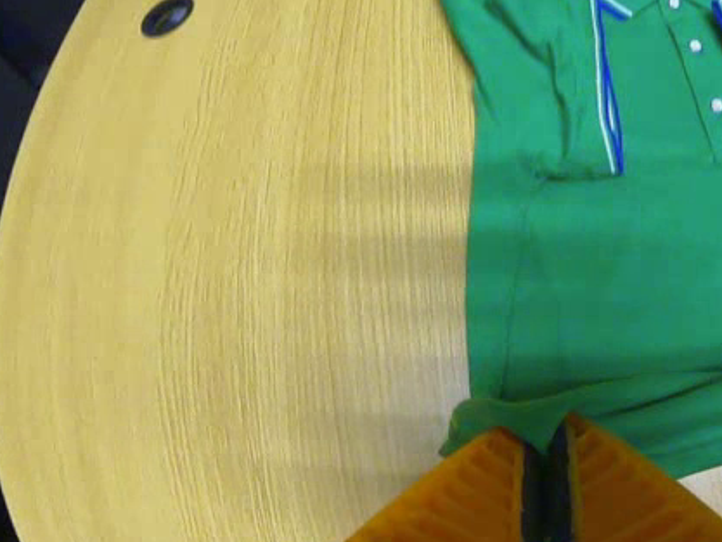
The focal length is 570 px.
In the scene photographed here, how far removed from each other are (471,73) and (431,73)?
0.103 ft

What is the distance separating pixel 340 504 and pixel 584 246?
0.740 feet

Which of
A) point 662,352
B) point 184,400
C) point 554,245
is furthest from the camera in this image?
point 184,400

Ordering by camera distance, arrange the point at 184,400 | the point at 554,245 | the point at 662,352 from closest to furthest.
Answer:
the point at 662,352 → the point at 554,245 → the point at 184,400

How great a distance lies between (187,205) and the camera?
40.3cm

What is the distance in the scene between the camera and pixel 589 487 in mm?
104

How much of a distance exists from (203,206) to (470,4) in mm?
256

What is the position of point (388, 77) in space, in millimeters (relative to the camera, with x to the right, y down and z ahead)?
(15, -164, 396)

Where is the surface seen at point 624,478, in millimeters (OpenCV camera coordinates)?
(53, 54, 104)

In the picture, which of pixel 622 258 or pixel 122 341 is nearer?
pixel 622 258

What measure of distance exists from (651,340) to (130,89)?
1.597 ft

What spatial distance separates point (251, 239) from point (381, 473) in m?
0.189

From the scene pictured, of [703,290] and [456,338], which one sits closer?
[703,290]

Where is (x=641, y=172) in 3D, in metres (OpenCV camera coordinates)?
(0.162, -0.065, 0.287)

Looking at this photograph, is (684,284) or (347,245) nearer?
(684,284)

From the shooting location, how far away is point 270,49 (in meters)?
0.437

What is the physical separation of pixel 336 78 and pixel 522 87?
0.499 ft

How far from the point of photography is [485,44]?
0.344 m

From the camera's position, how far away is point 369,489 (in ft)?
1.001

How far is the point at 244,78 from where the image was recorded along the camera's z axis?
1.422 ft

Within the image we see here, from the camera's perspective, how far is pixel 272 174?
39.3 centimetres

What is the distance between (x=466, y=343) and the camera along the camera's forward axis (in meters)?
0.317

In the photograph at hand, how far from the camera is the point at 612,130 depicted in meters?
0.295
